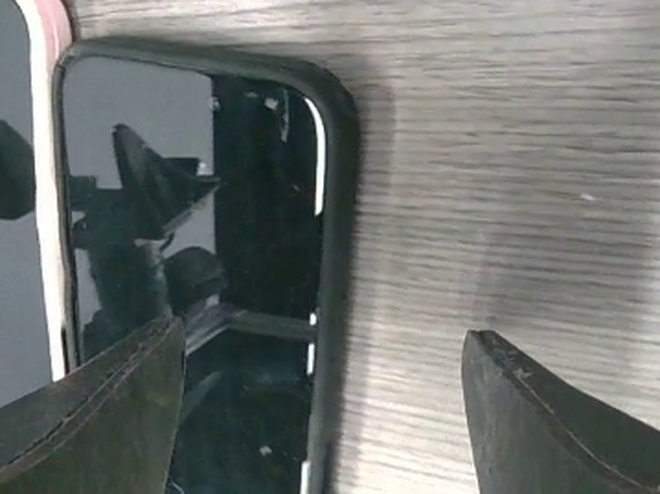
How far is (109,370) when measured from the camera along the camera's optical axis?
0.375 ft

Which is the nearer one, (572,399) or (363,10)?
(572,399)

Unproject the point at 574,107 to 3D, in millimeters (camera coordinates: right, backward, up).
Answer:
(45, -133, 26)

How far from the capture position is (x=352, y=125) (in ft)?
0.486

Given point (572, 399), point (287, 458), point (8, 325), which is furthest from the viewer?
point (8, 325)

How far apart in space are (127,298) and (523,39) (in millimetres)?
109

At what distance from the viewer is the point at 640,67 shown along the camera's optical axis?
0.127 meters

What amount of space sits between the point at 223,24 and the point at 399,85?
0.042 metres

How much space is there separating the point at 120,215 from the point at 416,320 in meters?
0.073

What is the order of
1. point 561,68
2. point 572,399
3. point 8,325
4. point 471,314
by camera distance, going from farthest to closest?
1. point 8,325
2. point 471,314
3. point 561,68
4. point 572,399

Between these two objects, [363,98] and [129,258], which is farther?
[129,258]

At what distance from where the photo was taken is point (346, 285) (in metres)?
0.160

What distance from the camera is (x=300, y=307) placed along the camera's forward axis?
0.159 metres

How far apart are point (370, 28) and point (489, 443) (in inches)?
3.24

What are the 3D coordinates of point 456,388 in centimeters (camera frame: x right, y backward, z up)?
(2.9, -16.1, -3.2)

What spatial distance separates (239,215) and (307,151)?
0.074 feet

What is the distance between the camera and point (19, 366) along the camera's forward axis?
20.2 cm

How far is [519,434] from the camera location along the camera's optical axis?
0.105m

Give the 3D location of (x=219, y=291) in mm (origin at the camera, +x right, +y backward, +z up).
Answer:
(-25, -165, -10)

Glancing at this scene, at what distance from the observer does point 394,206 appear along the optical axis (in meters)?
0.153

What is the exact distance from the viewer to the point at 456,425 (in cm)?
16.4

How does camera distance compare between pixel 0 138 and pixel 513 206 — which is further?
pixel 0 138

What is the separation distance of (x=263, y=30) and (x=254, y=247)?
0.151ft
